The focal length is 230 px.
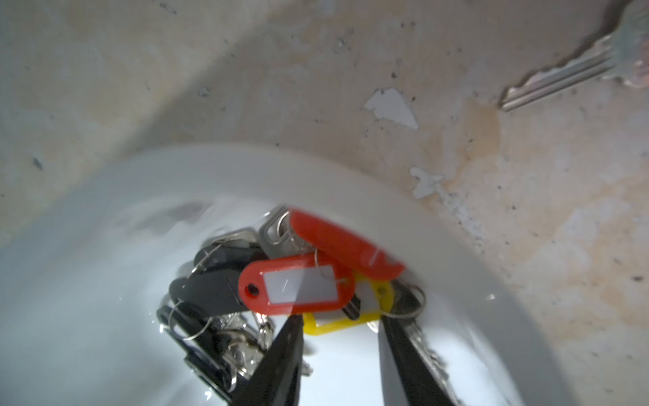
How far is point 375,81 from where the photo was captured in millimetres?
82

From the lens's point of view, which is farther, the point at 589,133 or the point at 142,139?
the point at 142,139

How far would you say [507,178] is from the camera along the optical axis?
3.24 inches

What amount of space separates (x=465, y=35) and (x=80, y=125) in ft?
0.543

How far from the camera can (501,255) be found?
8.9cm

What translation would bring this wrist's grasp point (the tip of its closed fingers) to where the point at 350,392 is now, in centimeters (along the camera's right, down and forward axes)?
(0.9, 4.0, 1.9)

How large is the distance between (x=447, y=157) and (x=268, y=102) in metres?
0.071

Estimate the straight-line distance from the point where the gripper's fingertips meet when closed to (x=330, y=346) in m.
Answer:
0.021

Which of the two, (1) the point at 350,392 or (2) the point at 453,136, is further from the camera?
(1) the point at 350,392

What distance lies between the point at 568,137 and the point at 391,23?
7.0cm

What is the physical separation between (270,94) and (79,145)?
0.328 feet

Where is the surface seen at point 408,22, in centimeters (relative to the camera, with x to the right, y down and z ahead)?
(2.6, -5.6, 7.7)

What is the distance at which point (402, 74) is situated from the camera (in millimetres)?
81

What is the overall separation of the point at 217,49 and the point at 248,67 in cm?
1.4

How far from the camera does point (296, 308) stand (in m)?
0.094

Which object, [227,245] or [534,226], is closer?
[534,226]

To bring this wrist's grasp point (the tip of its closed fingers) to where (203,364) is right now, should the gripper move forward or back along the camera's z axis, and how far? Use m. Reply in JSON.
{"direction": "forward", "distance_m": 0.022}

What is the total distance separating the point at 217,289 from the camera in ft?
0.344

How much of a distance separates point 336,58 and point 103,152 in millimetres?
116

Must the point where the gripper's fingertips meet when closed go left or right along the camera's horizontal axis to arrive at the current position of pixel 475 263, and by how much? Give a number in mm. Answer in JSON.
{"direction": "right", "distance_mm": 57}

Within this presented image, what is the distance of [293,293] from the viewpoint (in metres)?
0.093

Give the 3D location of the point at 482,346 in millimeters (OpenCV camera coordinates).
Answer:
(65, 59, 97)

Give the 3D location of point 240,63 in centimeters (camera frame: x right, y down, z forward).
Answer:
(-3.5, -4.9, 8.8)

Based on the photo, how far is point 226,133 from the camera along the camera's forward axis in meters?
0.096

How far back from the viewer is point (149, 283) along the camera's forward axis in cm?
11.8
